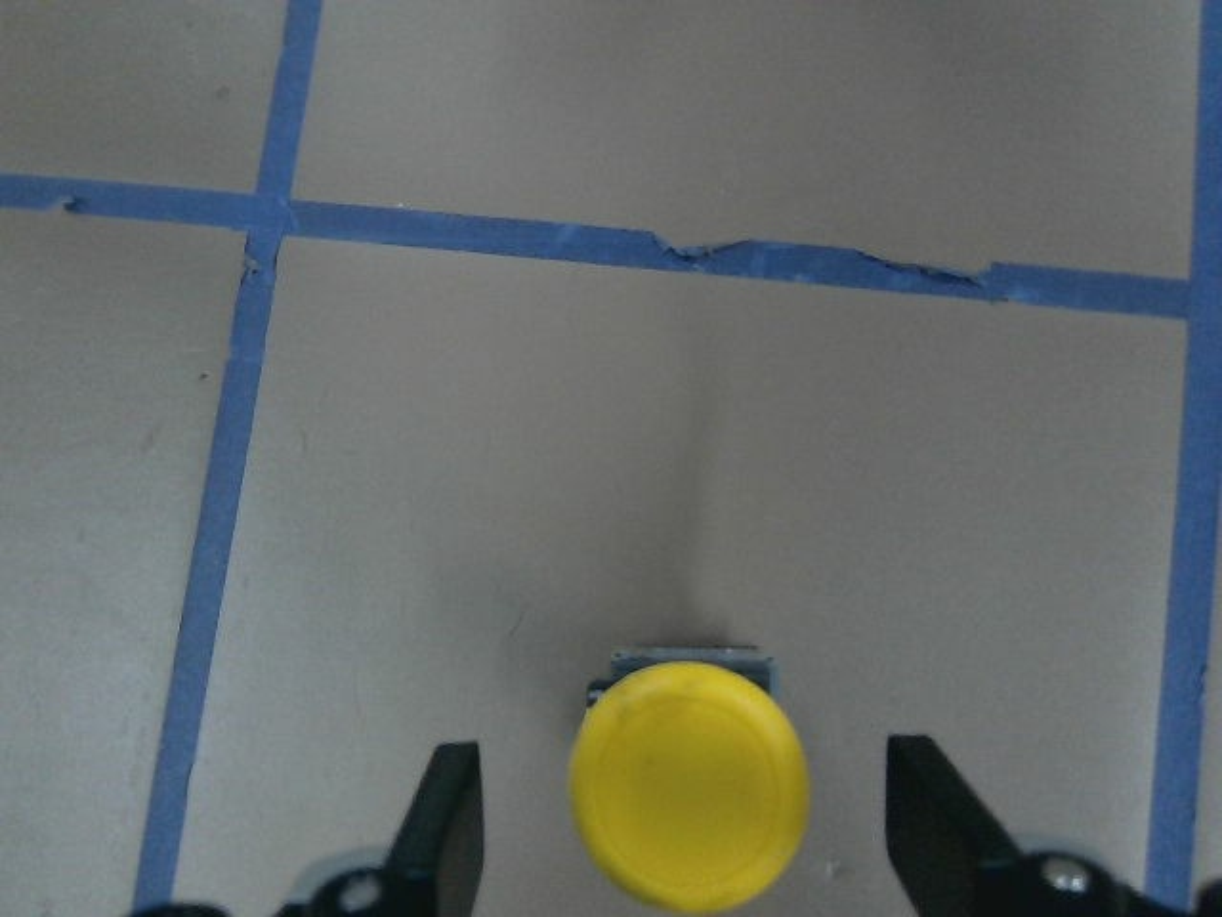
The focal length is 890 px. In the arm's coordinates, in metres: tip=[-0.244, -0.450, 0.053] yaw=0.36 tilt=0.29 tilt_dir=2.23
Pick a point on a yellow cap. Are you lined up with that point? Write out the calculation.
Yellow cap: at (690, 793)
Going straight down, the gripper lands at: (680, 778)
Gap right in the picture ≈ 0.003 m
Gap up in the picture ≈ 0.002 m
Picture right, in the arm's axes = (cos(yaw), sin(yaw)) = (cos(0.36), sin(0.36)) = (0.936, 0.352)
Picture up, in the arm's axes = (-sin(yaw), cos(yaw)) = (-0.352, 0.936)
Move = gap right × picture right + gap up × picture up = 0.003 × (0.936, 0.352) + 0.002 × (-0.352, 0.936) = (0.002, 0.003) m
New position = tip + move = (-0.244, -0.450) + (0.002, 0.003) = (-0.242, -0.447) m
Length of the move = √(0.002² + 0.003²) = 0.004 m
Lined up (within 0.02 m)? 0.004 < 0.02, so yes
